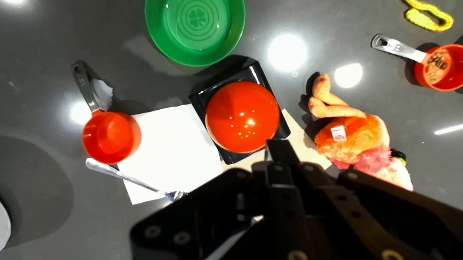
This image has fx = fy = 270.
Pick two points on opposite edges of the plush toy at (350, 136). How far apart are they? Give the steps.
True span ≈ 20.0 cm
Edges: (309, 102), (412, 187)
Apparent span = √((412 − 309)² + (187 − 102)²) = 134 px
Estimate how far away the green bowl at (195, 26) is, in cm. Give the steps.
True span ≈ 11.3 cm
Edges: (149, 33), (242, 33)
Apparent span = 242 − 149 = 93 px
Distance = focal length × true span ÷ apparent span = 270 × 11.3 ÷ 93 = 32.8 cm
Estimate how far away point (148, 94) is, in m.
0.395
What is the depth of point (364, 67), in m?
0.396
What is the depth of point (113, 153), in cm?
39.8
